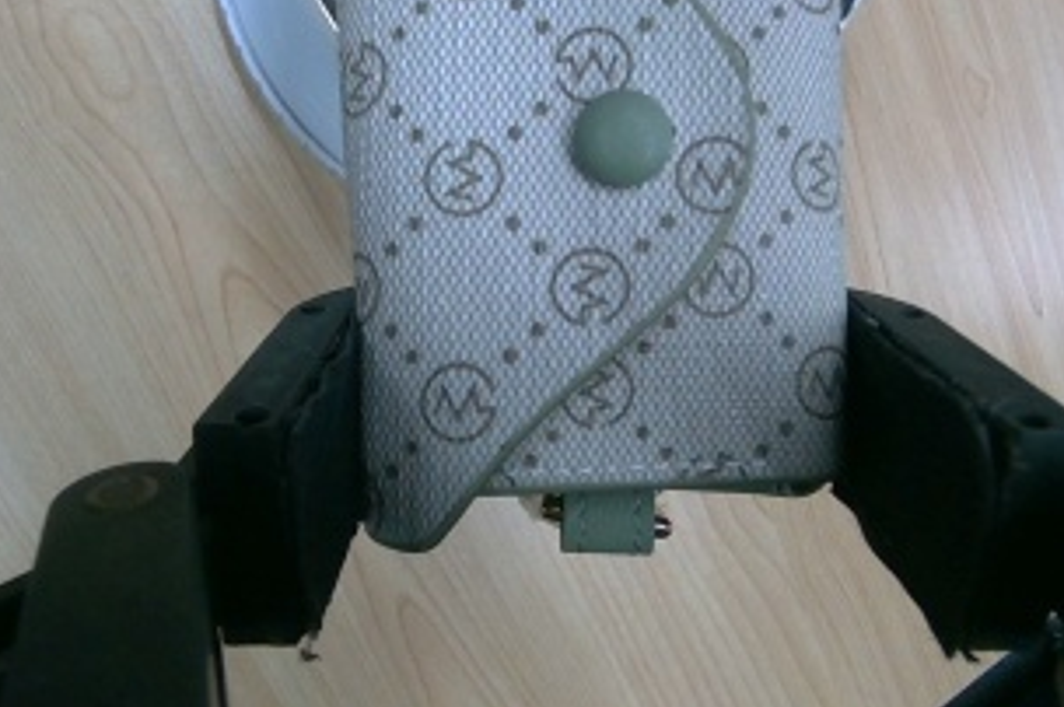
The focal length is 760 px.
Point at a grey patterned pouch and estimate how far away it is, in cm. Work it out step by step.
Pixel: (589, 169)
Opposite edges: (355, 210), (838, 210)
Size in pixels = 838 - 355 = 483 px
Physical size ≈ 5.3 cm
Depth = focal length * physical size / size in pixels = 760 * 5.3 / 483 = 8.3 cm
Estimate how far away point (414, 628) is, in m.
0.246
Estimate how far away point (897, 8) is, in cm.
28.4
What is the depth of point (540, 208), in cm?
8.1
